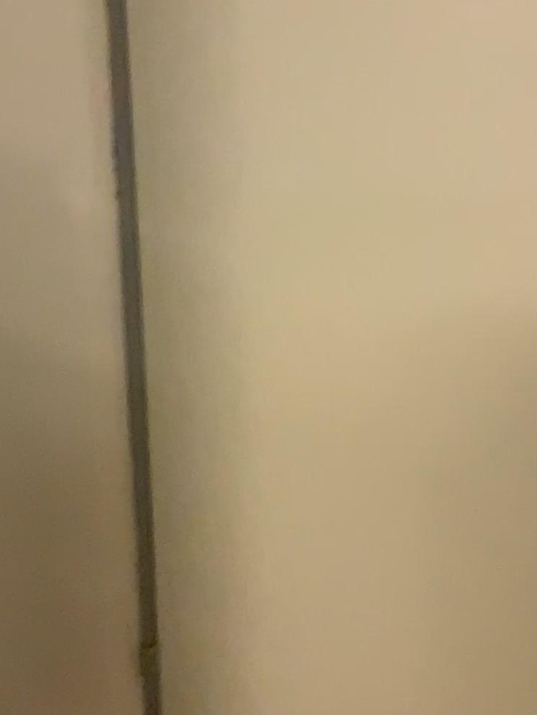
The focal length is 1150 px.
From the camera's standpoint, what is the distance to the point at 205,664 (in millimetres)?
2350

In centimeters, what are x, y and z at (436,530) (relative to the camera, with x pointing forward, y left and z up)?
(205, -30, -31)

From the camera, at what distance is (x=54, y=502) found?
2.18m

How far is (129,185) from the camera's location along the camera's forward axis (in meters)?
2.12

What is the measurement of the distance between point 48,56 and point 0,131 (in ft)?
0.52

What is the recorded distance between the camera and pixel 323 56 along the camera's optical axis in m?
1.90

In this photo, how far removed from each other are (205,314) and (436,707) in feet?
2.79

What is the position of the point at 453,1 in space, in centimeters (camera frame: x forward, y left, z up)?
(178, -29, 56)

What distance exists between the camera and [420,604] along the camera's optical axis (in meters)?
2.10

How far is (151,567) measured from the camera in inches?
92.0

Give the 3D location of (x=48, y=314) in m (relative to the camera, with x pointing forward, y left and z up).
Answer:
(2.09, 0.39, 0.08)

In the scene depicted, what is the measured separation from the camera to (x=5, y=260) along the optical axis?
1995mm

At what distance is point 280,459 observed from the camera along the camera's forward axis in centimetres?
214

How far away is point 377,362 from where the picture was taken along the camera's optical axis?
2.01 m

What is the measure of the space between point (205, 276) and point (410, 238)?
0.40 meters
